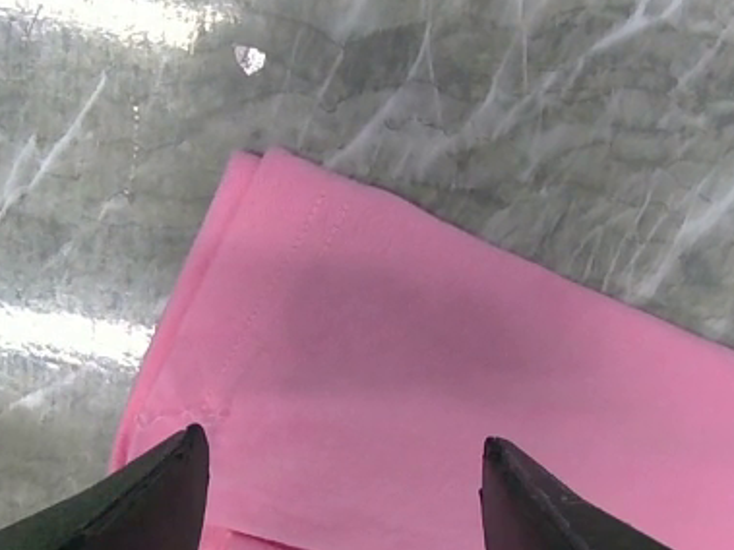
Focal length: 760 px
<question>How far past the fingertips, in the pointing direction, is the pink cloth @ column 347, row 341?
1) 94 mm
2) 52 mm</question>
<answer>2)</answer>
